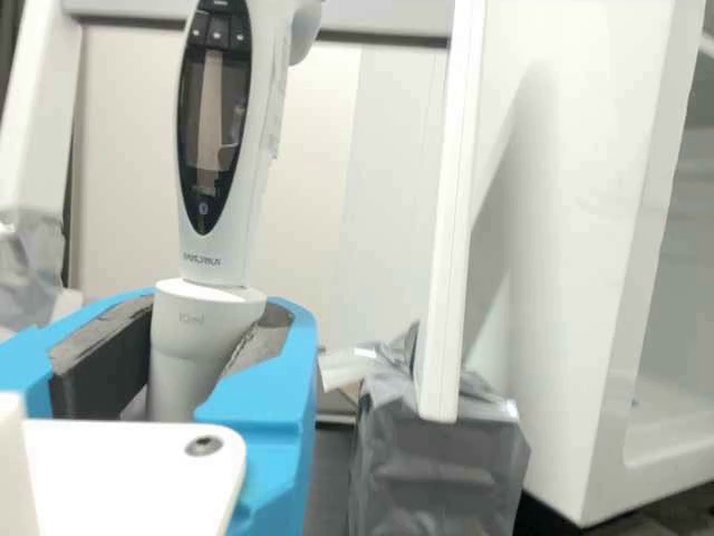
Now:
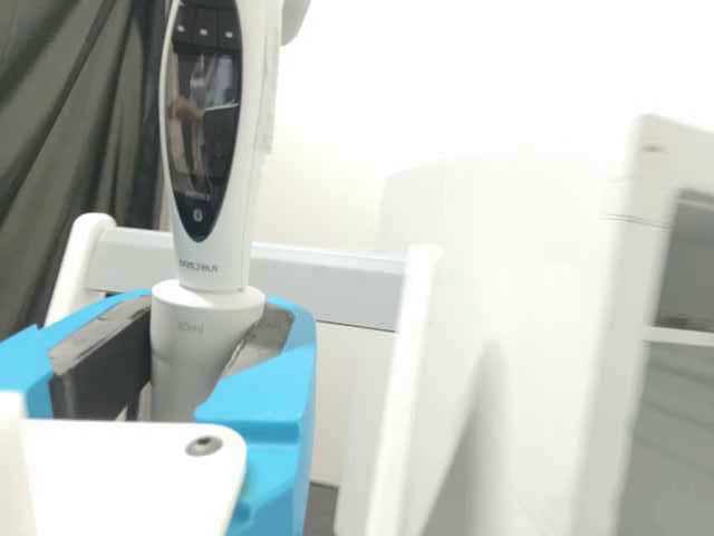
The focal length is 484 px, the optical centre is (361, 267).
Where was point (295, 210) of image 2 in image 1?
hidden
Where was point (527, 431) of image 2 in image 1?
[580, 134]
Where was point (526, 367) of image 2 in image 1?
[580, 73]
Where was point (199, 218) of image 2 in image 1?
moved
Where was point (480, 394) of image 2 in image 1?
[516, 132]
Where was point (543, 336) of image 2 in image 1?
[604, 29]
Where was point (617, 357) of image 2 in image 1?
[686, 25]
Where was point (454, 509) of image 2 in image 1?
[483, 257]
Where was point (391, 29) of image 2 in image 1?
out of view
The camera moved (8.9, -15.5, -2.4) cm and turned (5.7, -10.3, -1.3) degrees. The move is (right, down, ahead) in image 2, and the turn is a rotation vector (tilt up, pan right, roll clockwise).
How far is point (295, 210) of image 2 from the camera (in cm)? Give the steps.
Match in image 1: hidden, so can't triangulate
Depth by eye ≈ 119.8 cm
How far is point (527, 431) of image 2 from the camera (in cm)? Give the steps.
Match in image 1: (580, 134)
Lens distortion: small
With the camera's turn undone = (580, 134) rotated by (-5.7, 10.3, 1.3) degrees = (691, 180)
Disparity in y = 180 - 431 = -251 px
Pixels from centre = 180 - 267 = -87 px
Depth = (focal length · move down - pixels from centre · move ahead) / disparity = (484 · (-15.5) - (-87) · (-2.4)) / (-251) = (-7502 - 208.8) / (-251) = -7710.8 / (-251) = 30.7 cm
